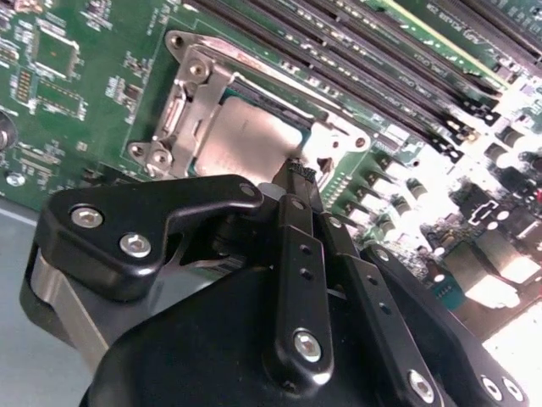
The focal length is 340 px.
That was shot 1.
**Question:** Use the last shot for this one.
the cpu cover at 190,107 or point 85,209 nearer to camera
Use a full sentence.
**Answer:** In the comparison between the cpu cover at 190,107 and point 85,209, the closer to the camera is point 85,209.

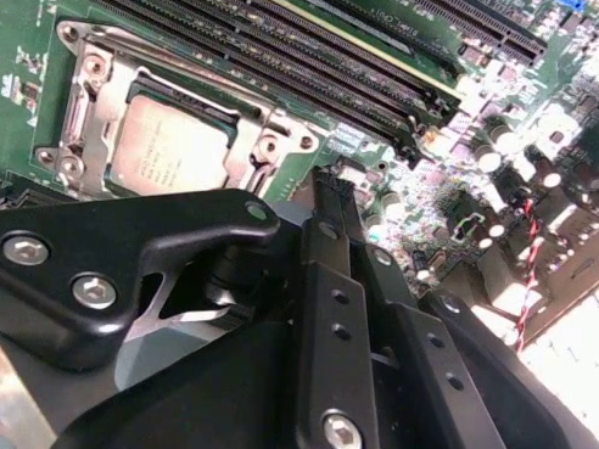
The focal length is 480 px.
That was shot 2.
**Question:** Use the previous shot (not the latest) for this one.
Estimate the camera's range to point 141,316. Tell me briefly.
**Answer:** In camera coordinates, point 141,316 has a depth of 6.9 cm.

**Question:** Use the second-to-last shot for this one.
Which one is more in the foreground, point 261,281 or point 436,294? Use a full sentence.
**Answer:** Of point 261,281 and point 436,294, the lower depth value goes to point 261,281.

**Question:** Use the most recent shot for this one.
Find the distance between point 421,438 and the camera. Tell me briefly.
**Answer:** Point 421,438 has a depth from the camera of 7.6 cm.

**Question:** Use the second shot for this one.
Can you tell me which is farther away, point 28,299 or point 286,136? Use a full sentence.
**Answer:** Between point 28,299 and point 286,136, the more distant from the lens is point 286,136.

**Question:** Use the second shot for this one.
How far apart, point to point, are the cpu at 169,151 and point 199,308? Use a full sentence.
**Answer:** A straight line from the cpu at 169,151 to point 199,308 would be 9.9 cm long.

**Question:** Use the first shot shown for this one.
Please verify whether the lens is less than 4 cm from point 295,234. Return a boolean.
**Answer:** false

